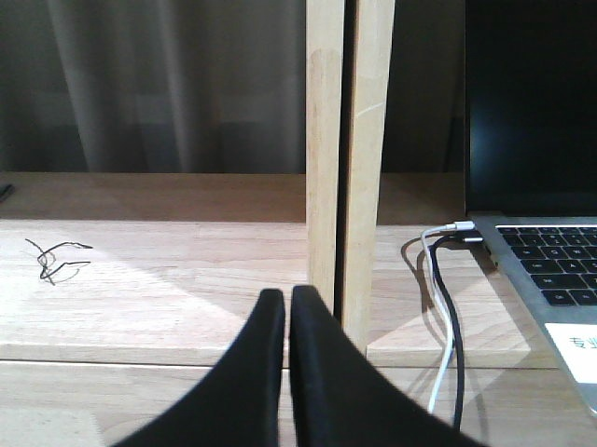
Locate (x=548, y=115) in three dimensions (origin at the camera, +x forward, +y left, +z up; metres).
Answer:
(0.452, -0.252, 0.087)

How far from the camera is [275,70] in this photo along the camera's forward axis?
2.025 ft

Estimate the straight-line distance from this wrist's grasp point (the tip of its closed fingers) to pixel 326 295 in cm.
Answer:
18.2

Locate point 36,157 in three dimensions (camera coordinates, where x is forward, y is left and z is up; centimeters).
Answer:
(70.0, 37.8, 7.0)

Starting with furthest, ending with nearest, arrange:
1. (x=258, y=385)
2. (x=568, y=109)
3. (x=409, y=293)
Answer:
(x=568, y=109), (x=409, y=293), (x=258, y=385)

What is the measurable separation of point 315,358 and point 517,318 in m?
0.317

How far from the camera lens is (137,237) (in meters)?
0.457

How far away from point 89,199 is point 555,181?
496 mm

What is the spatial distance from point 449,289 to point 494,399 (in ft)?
0.281

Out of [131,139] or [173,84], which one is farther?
[131,139]

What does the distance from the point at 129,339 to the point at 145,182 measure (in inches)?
10.90

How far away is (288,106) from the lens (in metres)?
0.639

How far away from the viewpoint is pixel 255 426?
0.062 m

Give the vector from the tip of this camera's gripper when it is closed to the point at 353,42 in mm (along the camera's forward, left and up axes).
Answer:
(114, -32, 112)

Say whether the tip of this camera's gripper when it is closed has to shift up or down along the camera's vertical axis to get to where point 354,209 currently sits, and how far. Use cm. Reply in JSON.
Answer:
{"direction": "up", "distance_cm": 2.7}

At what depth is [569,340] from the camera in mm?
311

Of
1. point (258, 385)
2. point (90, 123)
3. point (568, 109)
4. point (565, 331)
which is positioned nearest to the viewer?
point (258, 385)

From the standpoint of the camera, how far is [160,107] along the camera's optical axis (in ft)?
2.132

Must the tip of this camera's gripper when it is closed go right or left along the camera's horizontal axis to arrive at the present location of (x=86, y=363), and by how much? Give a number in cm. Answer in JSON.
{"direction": "left", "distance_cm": 14.7}

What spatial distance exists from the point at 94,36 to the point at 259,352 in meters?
0.619

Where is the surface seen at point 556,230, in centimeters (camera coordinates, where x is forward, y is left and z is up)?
(42.9, -24.7, -2.4)

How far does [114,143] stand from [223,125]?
0.162 m

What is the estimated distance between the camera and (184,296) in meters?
0.375

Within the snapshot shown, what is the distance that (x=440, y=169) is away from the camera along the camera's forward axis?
661 millimetres

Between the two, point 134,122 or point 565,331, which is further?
point 134,122

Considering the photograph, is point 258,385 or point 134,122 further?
point 134,122

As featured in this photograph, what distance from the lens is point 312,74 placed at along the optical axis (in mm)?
236
